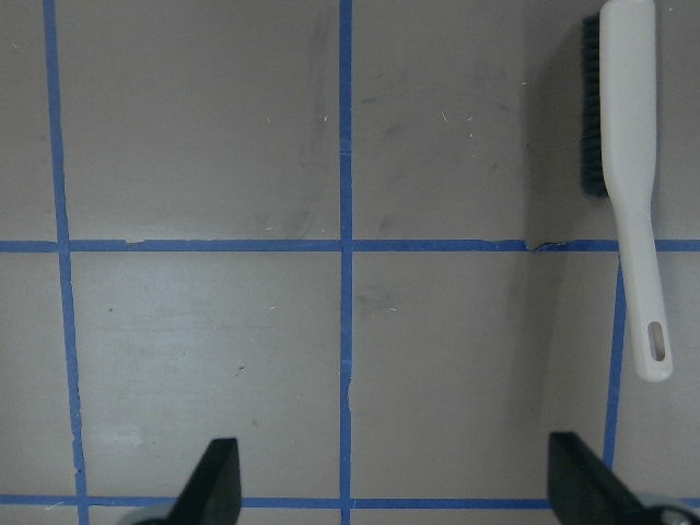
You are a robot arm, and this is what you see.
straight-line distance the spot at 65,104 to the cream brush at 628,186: 450 millimeters.
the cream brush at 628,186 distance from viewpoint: 371 millimeters.
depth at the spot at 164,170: 428 millimeters.
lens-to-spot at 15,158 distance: 427 millimeters.
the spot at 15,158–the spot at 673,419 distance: 619 millimeters.
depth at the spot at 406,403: 456 millimeters.
